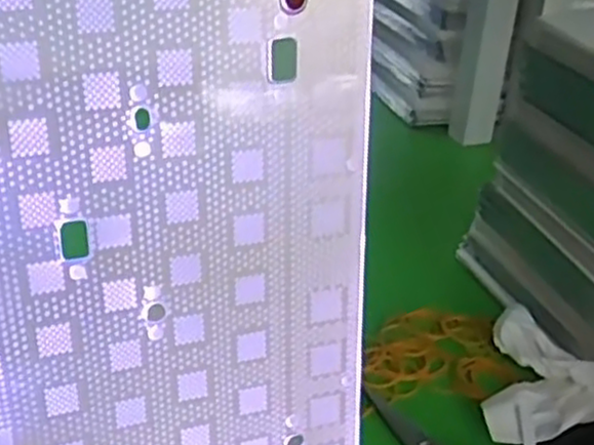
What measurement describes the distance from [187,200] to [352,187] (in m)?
0.049

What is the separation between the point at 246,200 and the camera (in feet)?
0.723

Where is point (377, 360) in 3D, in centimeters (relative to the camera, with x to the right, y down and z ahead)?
(6.2, 10.8, 62.0)

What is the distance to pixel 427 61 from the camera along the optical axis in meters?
1.008

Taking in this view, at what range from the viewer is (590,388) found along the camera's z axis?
57.7 centimetres

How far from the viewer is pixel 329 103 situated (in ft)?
0.717

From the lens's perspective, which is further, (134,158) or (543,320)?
(543,320)

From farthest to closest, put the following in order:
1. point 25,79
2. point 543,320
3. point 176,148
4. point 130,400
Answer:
1. point 543,320
2. point 130,400
3. point 176,148
4. point 25,79

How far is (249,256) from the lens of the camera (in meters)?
0.227

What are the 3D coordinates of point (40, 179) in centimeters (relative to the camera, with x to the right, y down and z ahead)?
(-6.5, -1.1, 19.6)

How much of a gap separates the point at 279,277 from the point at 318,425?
0.056 meters

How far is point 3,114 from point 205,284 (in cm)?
7.3

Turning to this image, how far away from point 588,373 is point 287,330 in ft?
1.333

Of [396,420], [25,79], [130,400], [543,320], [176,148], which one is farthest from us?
[543,320]

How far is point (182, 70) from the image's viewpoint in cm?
20.1

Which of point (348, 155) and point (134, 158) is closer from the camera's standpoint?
point (134, 158)

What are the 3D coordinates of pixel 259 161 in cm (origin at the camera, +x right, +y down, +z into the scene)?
(-1.1, -1.7, 21.7)

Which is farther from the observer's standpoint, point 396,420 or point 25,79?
point 396,420

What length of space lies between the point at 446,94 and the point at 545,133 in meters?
0.422

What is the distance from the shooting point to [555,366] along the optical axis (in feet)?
1.937

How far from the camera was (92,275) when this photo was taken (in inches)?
8.29

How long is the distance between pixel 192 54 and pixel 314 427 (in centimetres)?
12.7

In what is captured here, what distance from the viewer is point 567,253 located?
586 millimetres
